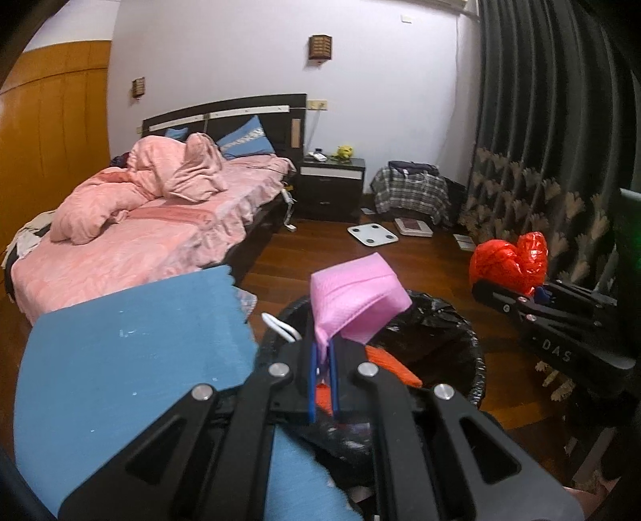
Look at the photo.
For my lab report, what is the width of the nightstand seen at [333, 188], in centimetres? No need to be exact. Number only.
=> 55
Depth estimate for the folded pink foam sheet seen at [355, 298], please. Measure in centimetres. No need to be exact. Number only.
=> 12
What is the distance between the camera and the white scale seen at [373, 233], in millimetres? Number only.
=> 1805
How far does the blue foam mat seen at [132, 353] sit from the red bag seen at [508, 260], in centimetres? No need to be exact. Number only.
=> 50
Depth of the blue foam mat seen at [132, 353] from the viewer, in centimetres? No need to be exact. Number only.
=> 30
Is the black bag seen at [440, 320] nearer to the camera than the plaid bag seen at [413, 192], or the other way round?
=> black bag
